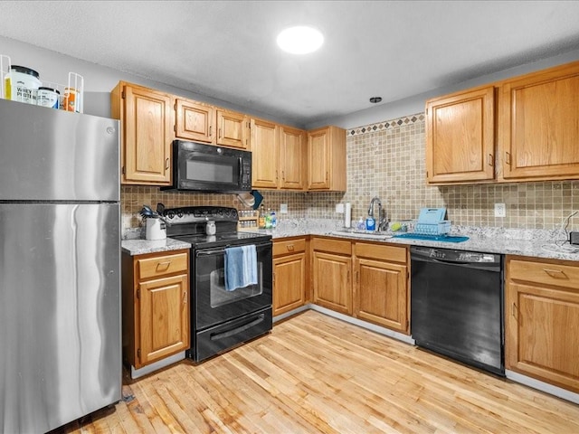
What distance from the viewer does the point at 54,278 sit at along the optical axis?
4.89ft

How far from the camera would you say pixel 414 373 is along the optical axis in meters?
2.11

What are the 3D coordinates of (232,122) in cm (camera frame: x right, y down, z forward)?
(-55, -91, 289)

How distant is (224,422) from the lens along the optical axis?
1.64m

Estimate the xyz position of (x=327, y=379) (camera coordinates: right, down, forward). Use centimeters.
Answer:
(26, 111, 204)

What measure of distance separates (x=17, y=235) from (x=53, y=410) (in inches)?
35.6

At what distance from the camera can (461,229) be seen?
274 cm

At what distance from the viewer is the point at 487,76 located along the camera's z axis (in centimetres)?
254

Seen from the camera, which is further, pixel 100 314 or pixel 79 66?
pixel 79 66

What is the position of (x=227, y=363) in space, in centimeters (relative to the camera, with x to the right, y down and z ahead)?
(-47, 110, 226)

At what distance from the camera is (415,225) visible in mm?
2857

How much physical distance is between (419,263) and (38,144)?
8.37 ft

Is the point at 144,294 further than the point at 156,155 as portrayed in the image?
No

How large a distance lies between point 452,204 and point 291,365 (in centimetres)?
202

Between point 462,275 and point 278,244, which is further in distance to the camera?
point 278,244

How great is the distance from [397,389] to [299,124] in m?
3.26

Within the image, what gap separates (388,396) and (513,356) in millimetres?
888

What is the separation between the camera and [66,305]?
5.03 feet

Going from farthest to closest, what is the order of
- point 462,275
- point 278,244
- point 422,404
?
point 278,244
point 462,275
point 422,404

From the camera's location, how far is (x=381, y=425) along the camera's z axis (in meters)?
1.61

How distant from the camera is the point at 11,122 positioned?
1364 millimetres

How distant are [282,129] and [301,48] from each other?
4.44 feet

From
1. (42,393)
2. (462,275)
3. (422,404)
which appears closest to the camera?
(42,393)
